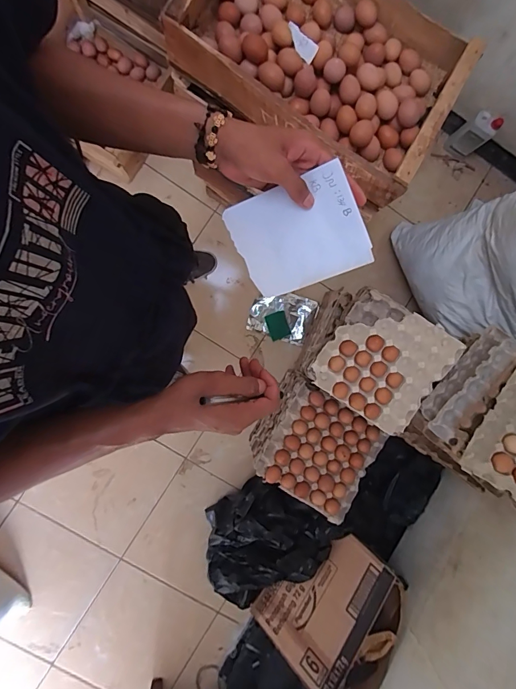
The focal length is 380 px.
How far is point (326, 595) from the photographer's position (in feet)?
4.052

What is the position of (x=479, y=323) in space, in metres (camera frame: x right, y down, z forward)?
(0.718, -0.071, 1.187)

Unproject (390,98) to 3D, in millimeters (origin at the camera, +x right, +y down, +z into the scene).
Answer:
(270, -498, 723)

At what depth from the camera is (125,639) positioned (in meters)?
1.438

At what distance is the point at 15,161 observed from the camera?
22.7 cm

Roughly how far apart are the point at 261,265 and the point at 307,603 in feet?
4.085

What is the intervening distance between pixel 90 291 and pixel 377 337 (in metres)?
0.767

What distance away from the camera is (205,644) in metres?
1.514

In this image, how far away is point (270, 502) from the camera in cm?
126.6

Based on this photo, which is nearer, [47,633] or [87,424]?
[87,424]

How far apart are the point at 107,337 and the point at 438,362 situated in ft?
2.740

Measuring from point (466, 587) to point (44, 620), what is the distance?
54.83 inches

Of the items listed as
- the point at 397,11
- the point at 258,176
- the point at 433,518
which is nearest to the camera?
the point at 258,176

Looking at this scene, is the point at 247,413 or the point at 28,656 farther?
the point at 28,656

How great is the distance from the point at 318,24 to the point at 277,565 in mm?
1461

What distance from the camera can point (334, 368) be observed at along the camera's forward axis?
0.987 meters

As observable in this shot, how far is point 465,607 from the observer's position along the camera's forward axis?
103.8cm

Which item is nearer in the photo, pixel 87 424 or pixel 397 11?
pixel 87 424

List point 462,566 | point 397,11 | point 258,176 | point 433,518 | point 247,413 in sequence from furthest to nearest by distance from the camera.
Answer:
1. point 433,518
2. point 462,566
3. point 397,11
4. point 247,413
5. point 258,176

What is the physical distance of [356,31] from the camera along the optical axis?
74.3cm

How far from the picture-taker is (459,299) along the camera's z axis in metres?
1.193

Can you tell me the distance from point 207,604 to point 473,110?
1.997m

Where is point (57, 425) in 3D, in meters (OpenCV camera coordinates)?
(-0.192, 0.076, 0.385)
